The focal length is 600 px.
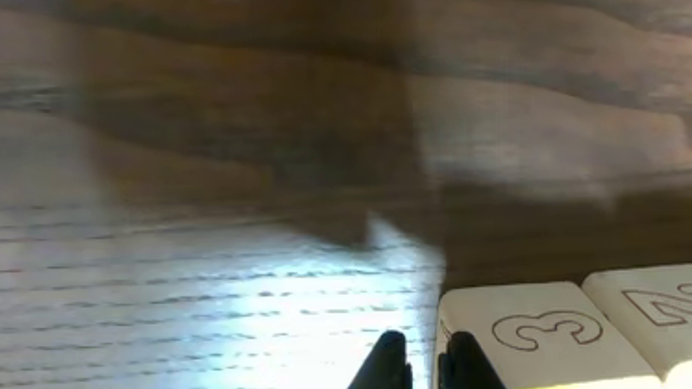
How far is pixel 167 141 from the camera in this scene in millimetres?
101

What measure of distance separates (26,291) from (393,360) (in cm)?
6.4

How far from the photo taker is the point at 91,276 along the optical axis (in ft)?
0.354

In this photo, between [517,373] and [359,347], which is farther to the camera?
[359,347]

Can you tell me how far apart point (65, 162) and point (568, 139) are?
86mm

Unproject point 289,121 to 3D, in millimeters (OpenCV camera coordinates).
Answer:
(-9, -12, 102)

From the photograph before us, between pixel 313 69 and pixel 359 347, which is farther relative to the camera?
pixel 359 347

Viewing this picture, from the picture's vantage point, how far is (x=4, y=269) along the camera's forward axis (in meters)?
0.106

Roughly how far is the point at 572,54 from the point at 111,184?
81mm

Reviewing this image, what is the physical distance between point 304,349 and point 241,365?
12mm

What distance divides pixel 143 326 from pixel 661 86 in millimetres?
104

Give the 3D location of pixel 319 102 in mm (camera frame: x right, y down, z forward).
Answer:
(-4, -15, 101)

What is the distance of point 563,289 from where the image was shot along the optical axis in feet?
0.373

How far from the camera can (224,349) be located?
0.381 ft

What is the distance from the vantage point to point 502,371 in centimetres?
9.5

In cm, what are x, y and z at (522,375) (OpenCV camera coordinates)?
(2.8, 2.8, 9.4)

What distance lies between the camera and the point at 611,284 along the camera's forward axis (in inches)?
4.43

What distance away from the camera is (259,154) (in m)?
0.103

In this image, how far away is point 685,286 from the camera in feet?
0.362

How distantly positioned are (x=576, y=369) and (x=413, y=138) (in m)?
0.047
